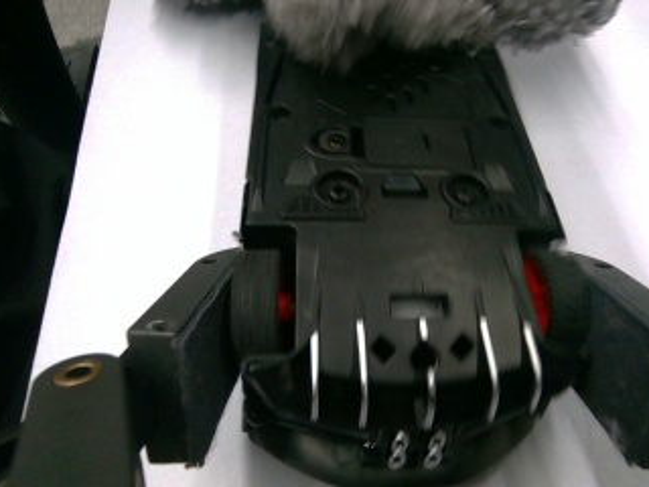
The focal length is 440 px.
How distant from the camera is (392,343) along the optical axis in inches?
2.69

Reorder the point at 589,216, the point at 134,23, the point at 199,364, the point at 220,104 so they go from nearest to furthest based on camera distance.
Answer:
the point at 199,364
the point at 589,216
the point at 220,104
the point at 134,23

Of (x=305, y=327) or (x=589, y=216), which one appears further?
(x=589, y=216)

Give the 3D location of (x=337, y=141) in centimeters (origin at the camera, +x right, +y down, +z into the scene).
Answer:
(0.3, -2.2, 9.4)

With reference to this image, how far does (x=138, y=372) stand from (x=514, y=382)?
5.6cm

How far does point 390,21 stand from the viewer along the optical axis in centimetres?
11.4

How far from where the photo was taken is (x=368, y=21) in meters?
0.112

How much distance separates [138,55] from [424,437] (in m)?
0.178

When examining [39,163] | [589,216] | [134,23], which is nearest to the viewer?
[589,216]

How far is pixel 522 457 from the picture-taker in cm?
9.6

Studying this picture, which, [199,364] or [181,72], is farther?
[181,72]

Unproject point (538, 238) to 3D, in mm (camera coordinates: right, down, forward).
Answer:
(41, -1, 82)

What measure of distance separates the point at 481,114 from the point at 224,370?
0.076m

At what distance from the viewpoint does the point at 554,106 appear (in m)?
0.144

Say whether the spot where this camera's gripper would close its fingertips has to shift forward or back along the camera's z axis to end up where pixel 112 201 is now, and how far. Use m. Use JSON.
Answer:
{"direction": "forward", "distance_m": 0.034}

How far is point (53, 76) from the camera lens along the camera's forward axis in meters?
0.378

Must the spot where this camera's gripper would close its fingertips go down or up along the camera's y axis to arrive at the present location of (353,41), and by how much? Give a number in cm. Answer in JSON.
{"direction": "up", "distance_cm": 5.3}

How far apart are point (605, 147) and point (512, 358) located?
102 millimetres

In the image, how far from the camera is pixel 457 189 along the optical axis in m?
0.086

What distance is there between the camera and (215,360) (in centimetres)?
7.4

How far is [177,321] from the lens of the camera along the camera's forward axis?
6.6cm

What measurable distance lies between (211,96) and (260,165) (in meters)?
0.087

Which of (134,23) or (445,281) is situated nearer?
(445,281)

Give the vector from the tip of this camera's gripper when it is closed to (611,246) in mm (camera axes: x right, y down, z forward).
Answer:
(64, -6, 6)

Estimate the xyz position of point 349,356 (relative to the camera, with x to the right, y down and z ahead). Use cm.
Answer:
(0.4, 1.7, 6.7)

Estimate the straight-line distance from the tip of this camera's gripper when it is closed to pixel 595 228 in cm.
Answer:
6.3

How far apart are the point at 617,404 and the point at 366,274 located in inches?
1.78
